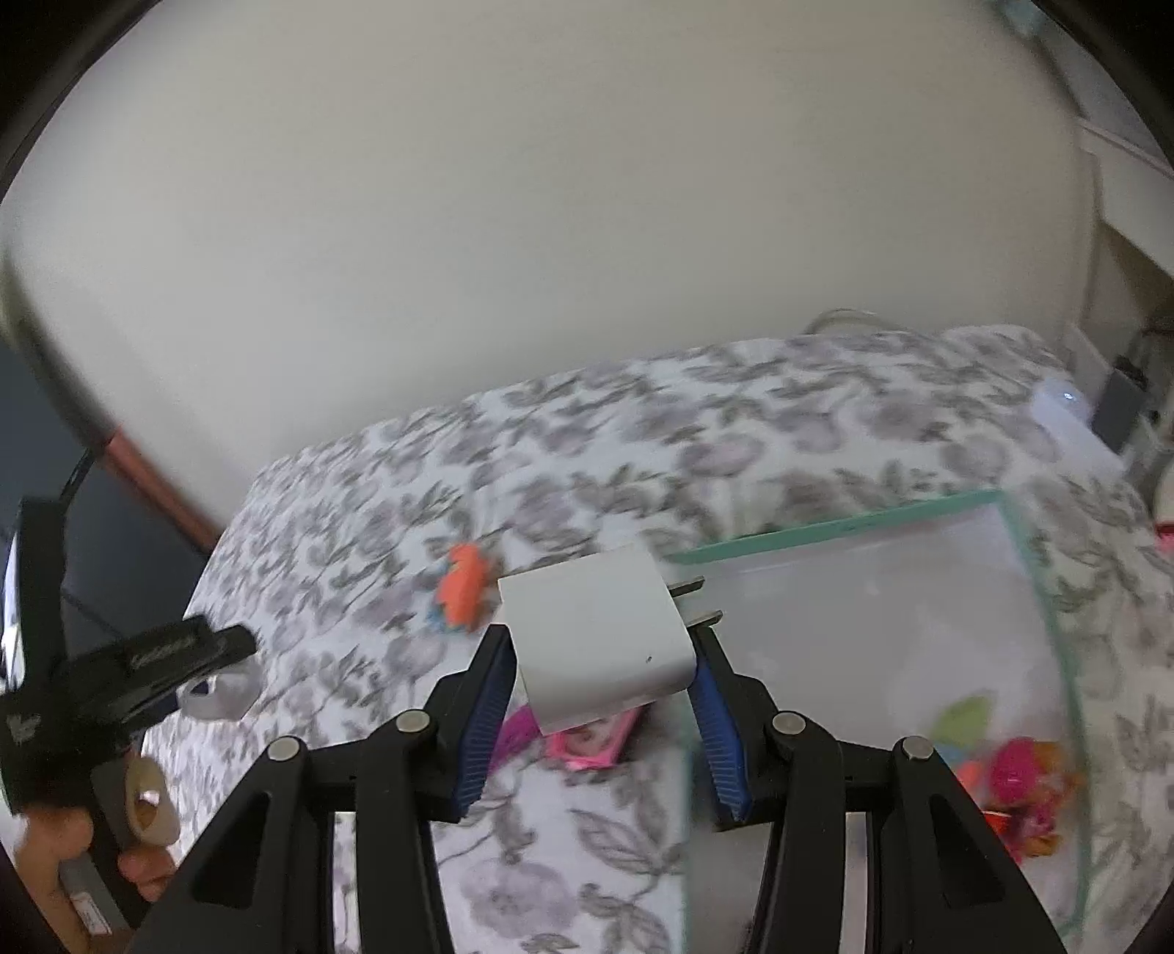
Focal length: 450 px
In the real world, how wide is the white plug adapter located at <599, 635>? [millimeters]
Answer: about 41 mm
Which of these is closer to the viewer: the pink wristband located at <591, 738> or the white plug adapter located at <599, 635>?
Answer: the white plug adapter
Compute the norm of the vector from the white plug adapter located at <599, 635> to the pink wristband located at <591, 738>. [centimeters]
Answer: about 18.2 cm
